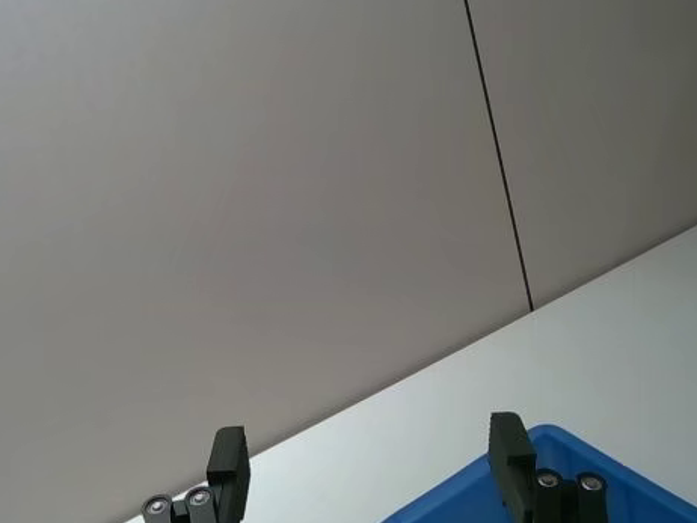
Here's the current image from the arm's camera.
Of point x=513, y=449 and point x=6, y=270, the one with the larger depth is point x=6, y=270.
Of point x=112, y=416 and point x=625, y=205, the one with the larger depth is point x=625, y=205.
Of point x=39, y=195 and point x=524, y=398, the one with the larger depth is point x=524, y=398.
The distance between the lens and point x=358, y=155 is 22.4 inches.
